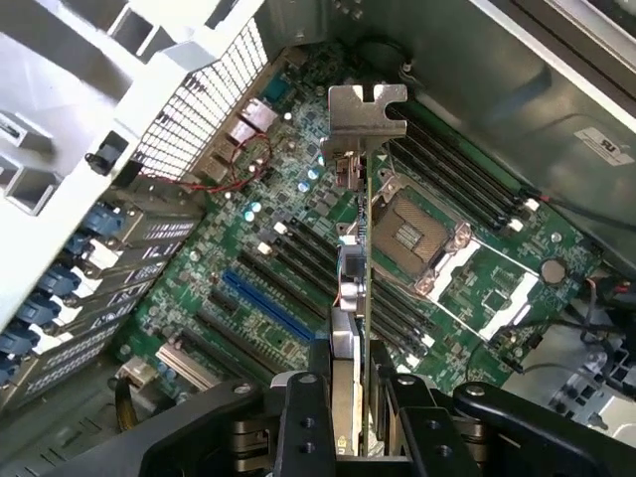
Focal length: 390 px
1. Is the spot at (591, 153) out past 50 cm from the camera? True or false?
False
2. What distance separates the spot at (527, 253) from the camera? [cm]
Approximately 31.9 cm
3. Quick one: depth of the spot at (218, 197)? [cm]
Approximately 32.2 cm
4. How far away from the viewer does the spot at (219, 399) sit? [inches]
Approximately 3.8 in
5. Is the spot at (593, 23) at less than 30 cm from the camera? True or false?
True
